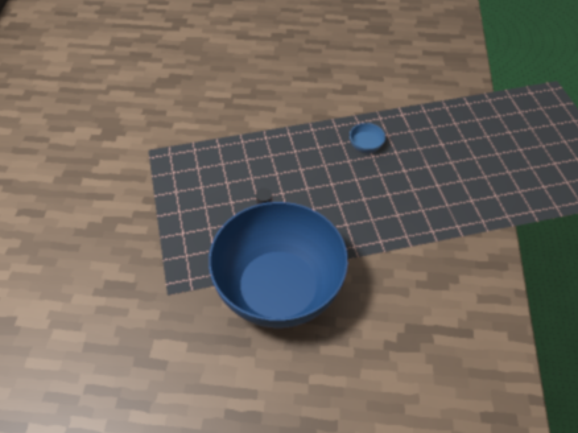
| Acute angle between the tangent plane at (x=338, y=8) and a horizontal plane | 0 degrees |
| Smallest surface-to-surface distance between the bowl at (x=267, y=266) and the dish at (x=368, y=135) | 180 millimetres |
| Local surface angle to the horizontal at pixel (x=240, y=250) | 51 degrees |
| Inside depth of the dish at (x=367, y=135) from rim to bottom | 14 millimetres |
